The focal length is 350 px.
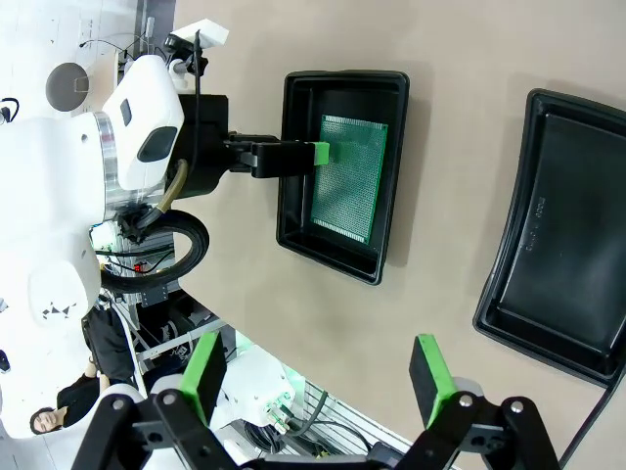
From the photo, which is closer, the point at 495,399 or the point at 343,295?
the point at 495,399

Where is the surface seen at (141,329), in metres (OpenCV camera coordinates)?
(-1.282, 0.633, 2.363)

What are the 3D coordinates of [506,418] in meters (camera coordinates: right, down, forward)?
(0.055, 0.050, 0.081)

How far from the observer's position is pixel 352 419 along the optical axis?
25.09 inches

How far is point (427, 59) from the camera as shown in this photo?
260 millimetres

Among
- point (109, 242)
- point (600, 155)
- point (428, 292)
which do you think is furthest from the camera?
point (109, 242)

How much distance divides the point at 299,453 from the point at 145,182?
0.72 metres

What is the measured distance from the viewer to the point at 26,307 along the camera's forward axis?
190mm

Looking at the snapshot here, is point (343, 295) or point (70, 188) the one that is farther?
point (343, 295)

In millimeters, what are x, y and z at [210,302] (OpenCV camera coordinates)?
(-185, 104, 614)

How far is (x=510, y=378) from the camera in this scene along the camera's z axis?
0.27 m

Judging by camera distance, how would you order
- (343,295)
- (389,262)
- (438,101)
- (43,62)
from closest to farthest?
1. (438,101)
2. (389,262)
3. (343,295)
4. (43,62)

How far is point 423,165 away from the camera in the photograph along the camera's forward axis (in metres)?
0.29

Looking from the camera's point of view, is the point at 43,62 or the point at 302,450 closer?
the point at 302,450

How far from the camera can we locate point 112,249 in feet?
4.79

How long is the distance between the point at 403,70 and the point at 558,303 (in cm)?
23.8

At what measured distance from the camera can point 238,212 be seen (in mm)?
492

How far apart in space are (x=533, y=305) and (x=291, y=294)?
293 millimetres

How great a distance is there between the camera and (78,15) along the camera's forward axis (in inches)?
78.84

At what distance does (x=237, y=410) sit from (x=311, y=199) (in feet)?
1.66

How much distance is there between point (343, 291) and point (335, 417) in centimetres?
41.4

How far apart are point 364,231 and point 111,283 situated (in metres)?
0.24

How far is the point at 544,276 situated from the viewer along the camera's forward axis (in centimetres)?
23.5
